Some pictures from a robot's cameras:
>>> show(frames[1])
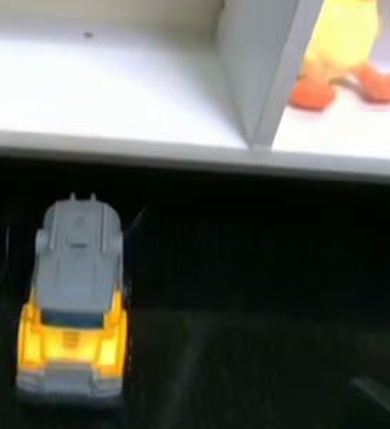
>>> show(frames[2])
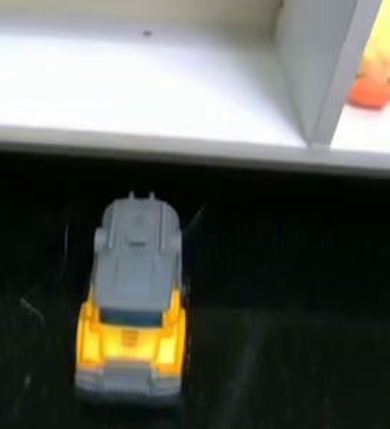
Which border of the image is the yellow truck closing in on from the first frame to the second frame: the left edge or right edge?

right edge

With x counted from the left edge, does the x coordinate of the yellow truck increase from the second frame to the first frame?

no

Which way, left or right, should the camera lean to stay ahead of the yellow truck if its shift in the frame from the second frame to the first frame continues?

left

